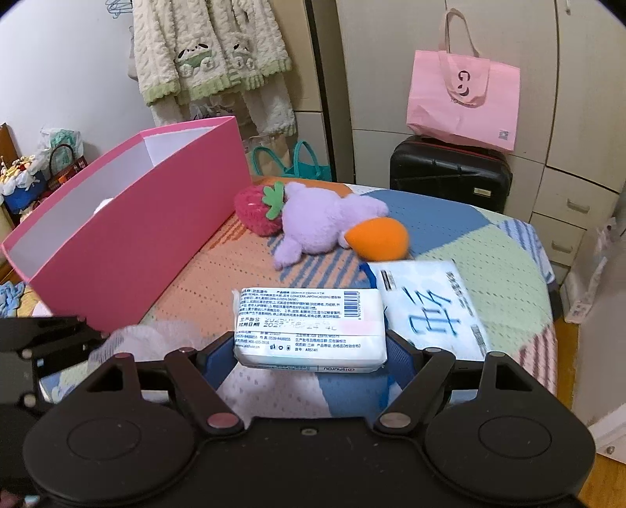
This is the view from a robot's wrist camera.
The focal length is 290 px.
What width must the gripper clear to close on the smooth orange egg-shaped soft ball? ~34 mm
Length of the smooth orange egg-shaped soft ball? ~50 mm
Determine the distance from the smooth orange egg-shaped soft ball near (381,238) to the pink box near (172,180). ~193 mm
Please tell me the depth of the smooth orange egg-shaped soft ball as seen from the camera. ~221 mm
